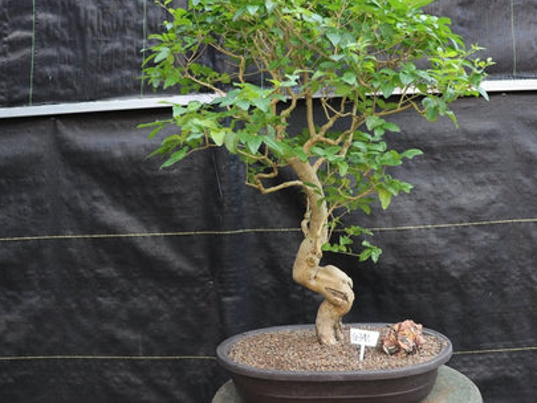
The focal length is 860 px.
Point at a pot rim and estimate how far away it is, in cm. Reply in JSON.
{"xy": [328, 375], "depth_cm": 120.0}
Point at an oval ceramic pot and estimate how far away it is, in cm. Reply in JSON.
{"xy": [333, 379], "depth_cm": 120.0}
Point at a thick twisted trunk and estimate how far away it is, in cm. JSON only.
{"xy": [312, 259], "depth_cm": 135.1}
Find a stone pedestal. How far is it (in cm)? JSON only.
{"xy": [439, 393], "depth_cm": 129.1}
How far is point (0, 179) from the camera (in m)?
1.72
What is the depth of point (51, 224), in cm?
170.9
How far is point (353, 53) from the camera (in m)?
1.19
